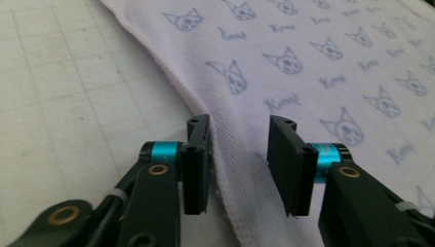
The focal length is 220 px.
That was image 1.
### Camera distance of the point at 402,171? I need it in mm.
Depth: 130 mm.

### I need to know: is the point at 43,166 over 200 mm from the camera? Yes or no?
No.

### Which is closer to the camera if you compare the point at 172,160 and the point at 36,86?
The nearer one is the point at 172,160.

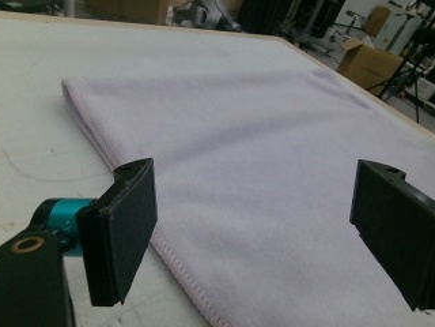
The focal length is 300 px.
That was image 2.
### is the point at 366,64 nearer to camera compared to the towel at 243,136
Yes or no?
No.

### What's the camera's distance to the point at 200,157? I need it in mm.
Close to 219 mm.

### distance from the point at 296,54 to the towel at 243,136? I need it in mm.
It comes to 333 mm.

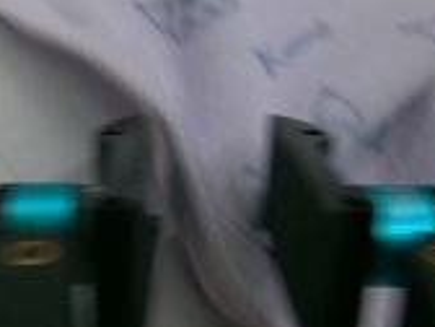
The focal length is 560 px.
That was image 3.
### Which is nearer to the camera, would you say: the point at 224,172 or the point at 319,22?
The point at 224,172 sits closer.

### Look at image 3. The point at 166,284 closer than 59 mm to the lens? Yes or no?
No.

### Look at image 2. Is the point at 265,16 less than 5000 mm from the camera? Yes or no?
Yes.

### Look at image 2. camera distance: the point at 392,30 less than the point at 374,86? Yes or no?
No.

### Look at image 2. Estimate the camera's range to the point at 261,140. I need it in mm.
262 mm from the camera.

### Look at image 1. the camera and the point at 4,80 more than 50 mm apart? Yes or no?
Yes.

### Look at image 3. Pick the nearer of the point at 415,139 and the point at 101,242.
the point at 101,242

